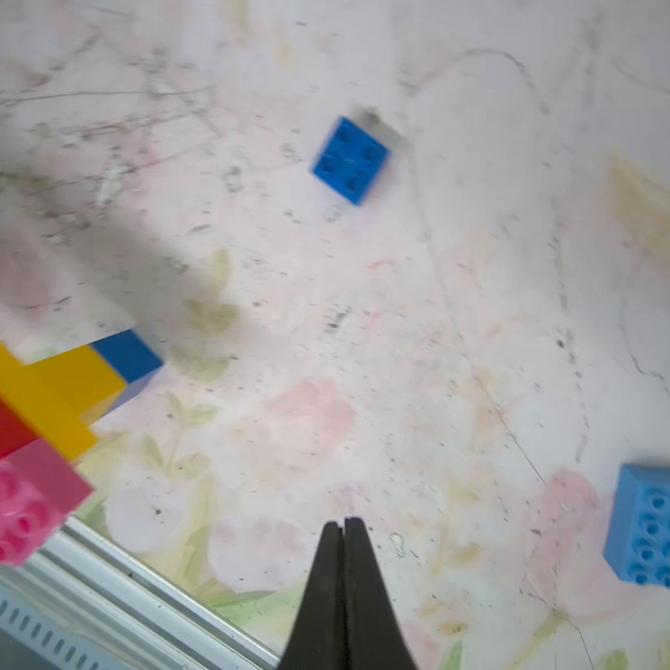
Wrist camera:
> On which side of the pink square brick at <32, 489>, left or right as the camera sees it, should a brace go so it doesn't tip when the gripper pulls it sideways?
right
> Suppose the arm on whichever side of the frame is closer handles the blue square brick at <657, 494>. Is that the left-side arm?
no
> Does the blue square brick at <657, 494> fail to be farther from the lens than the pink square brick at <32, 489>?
no
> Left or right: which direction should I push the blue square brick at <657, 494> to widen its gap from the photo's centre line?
right
